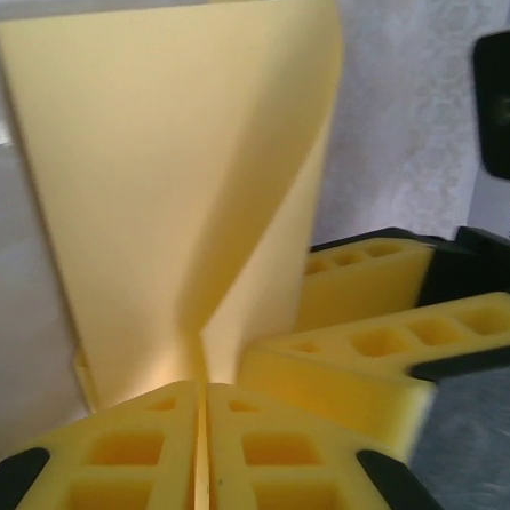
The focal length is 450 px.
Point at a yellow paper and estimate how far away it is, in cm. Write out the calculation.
Pixel: (175, 124)
Endpoints: (163, 9), (236, 362)
Apparent size = sqrt((236 - 163)^2 + (362 - 9)^2) = 360 px
Real size: about 7.7 cm
Depth = focal length * real size / apparent size = 450 * 7.7 / 360 = 9.6 cm
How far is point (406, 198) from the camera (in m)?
0.269
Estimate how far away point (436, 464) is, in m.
0.073
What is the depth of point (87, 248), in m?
0.086
